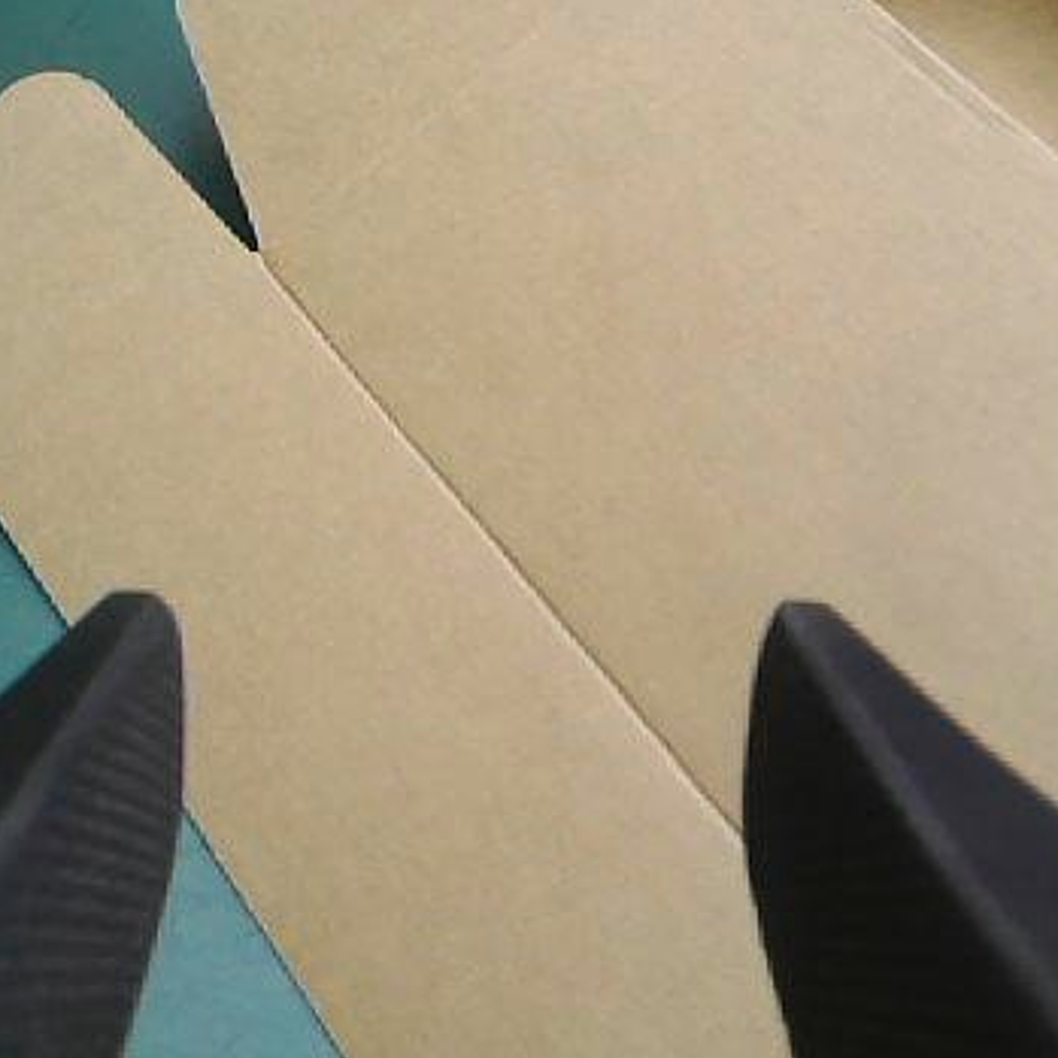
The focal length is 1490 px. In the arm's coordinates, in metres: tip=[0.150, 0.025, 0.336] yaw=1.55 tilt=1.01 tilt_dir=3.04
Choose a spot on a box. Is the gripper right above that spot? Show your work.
Box: pixel (956, 295)
Going straight down, the gripper lands: below the image
Error right in the image ≈ 0.151 m
Error up in the image ≈ 0.189 m
Image right, in the arm's axes = (cos(yaw), sin(yaw)) = (cos(1.55), sin(1.55)) = (0.021, 1.000)
Image up, in the arm's axes = (-sin(yaw), cos(yaw)) = (-1.000, 0.021)
Move = error right × image right + error up × image up = 0.151 × (0.021, 1.000) + 0.189 × (-1.000, 0.021) = (-0.186, 0.155) m
Goal = tip + move = (0.150, 0.025) + (-0.186, 0.155) = (-0.036, 0.180) m
Length of the move = √((-0.186)² + 0.155²) = 0.242 m
Lined up (within 0.02 m)? 0.242 ≥ 0.02, so no
